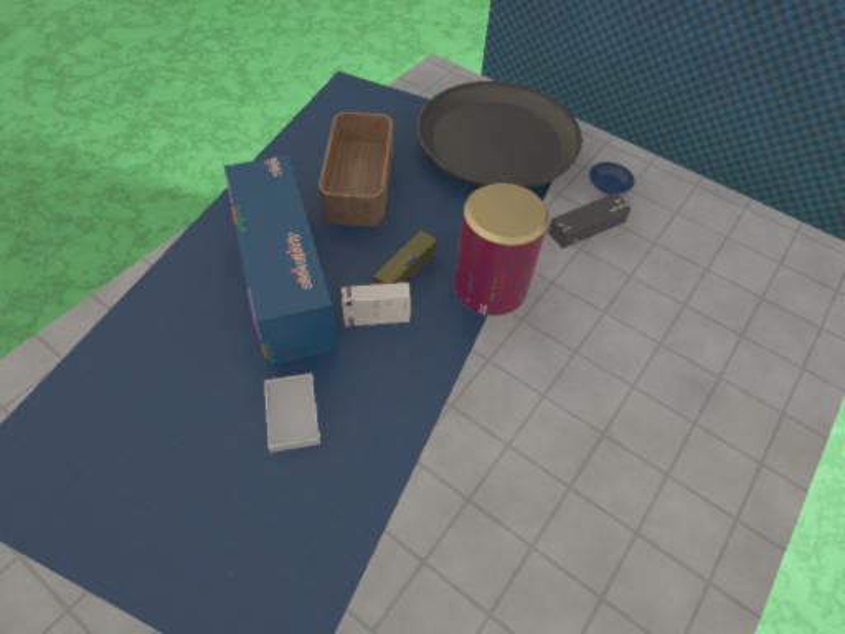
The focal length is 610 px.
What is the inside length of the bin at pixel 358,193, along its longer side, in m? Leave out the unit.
0.133
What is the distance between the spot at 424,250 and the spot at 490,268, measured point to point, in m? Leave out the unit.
0.098
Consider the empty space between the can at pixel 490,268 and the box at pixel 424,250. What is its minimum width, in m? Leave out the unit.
0.033
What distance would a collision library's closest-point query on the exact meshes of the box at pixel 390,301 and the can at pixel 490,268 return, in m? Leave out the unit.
0.051
